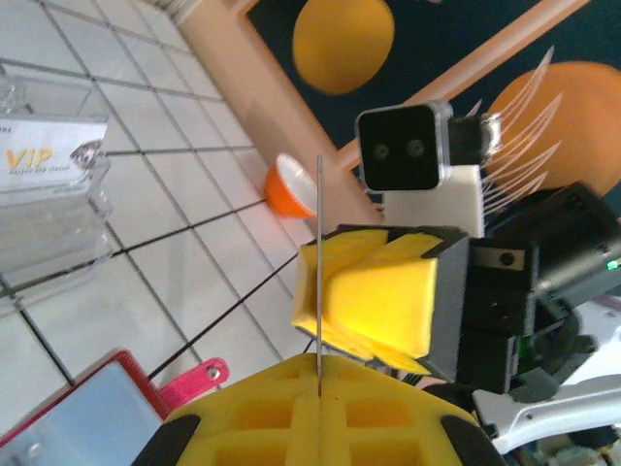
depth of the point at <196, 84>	63.5 cm
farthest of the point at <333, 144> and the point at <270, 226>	the point at <333, 144>
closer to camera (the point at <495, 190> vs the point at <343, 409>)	the point at <343, 409>
